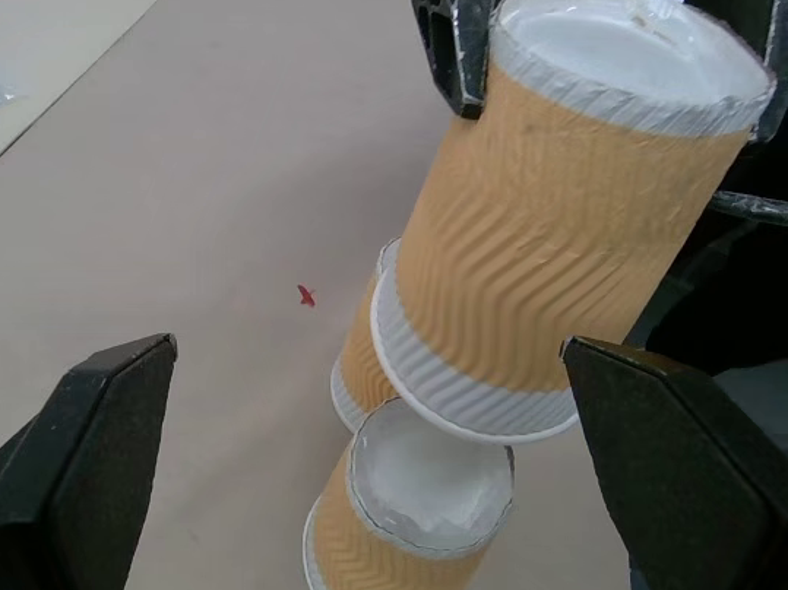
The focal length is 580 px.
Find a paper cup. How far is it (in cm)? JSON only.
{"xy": [559, 206], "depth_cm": 10.3}
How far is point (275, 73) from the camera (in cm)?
44.6
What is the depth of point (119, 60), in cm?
44.0
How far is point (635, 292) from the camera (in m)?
0.12
